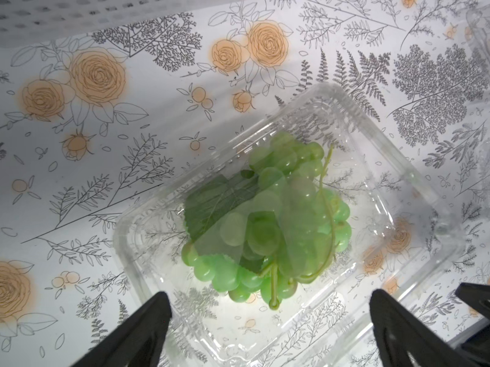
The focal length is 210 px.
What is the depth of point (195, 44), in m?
0.18
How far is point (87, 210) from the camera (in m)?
0.17
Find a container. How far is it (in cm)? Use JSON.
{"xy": [406, 240], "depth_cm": 24.2}
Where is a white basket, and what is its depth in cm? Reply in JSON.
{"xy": [24, 18], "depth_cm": 15.1}
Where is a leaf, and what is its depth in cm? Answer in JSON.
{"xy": [24, 55], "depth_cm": 15.5}
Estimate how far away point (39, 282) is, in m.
0.16
